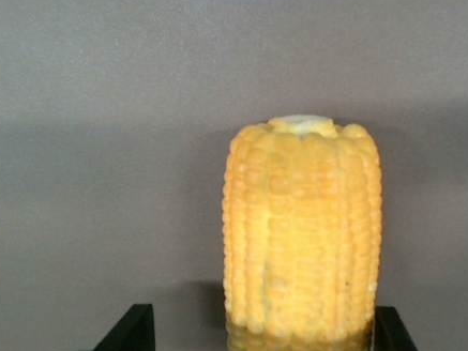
| the corn at pixel x=301, y=231 distance from viewpoint (cm) | 11.5 |
| the corn at pixel x=301, y=231 L/R | right |
| the corn at pixel x=301, y=231 above/below tool axis (wrist cam) (cm; use signs: + is up) | +4.8 |
